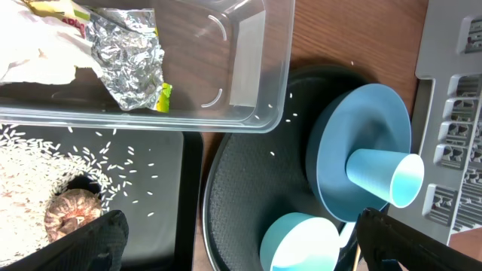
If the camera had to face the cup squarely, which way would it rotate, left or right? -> Right.
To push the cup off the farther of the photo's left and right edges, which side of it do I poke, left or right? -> Right.
